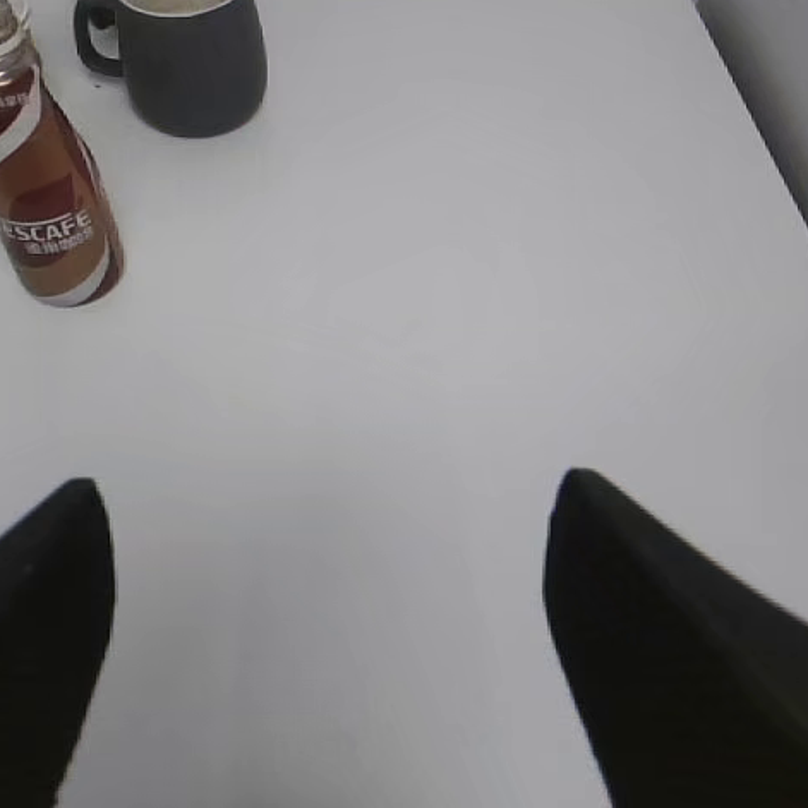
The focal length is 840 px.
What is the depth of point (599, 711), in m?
0.10
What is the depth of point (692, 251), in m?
0.47
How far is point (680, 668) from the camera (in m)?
0.08
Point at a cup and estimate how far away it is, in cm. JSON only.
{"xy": [191, 62], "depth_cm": 48.2}
